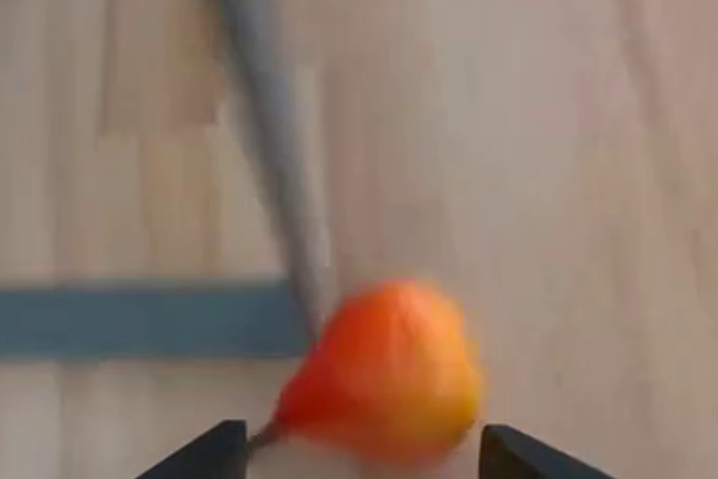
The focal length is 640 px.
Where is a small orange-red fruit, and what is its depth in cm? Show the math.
Location: (382, 369)
Edges: (303, 361), (483, 383)
Apparent span = √((483 − 303)² + (383 − 361)²) = 181 px
Physical span ≈ 3.4 cm
Depth = focal length × physical span / apparent span = 640 × 3.4 / 181 = 12.0 cm
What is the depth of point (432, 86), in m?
0.136
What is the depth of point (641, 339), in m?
0.123
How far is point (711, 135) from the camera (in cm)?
13.0
